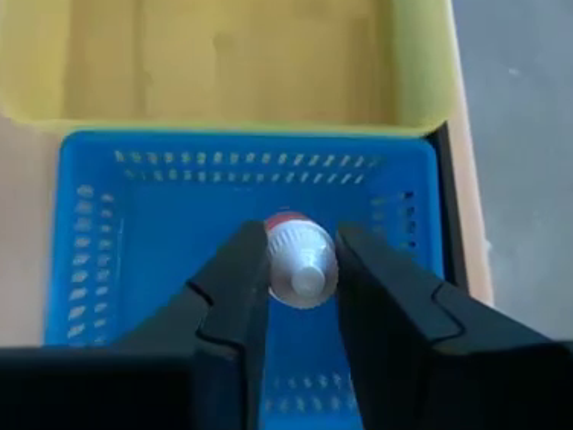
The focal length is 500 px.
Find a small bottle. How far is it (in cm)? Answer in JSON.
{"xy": [300, 266], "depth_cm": 9.5}
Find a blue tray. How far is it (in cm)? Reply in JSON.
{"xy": [96, 243], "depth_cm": 21.3}
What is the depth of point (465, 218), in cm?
25.7
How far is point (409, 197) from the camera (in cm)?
21.7
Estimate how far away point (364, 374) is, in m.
0.083
